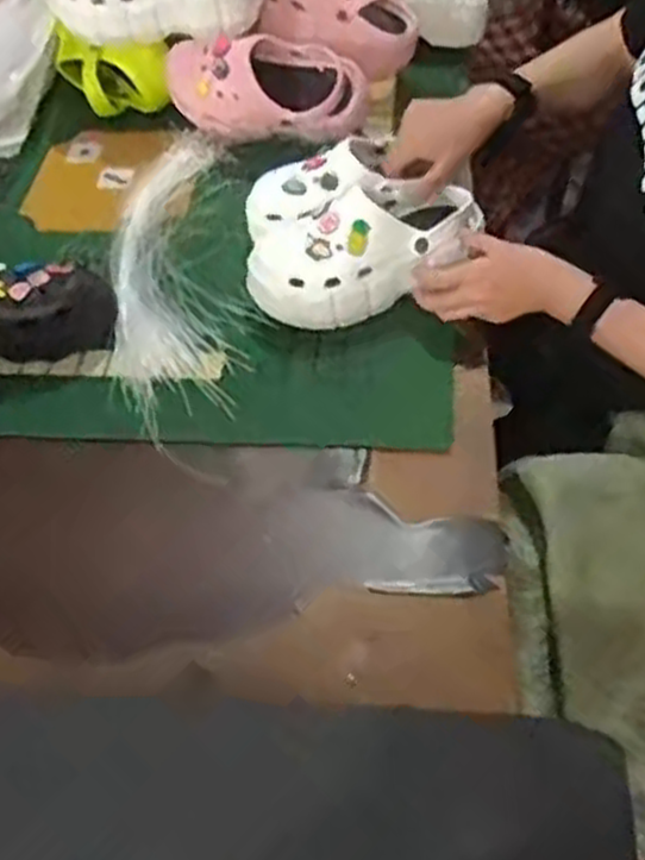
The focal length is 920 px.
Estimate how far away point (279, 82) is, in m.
1.118
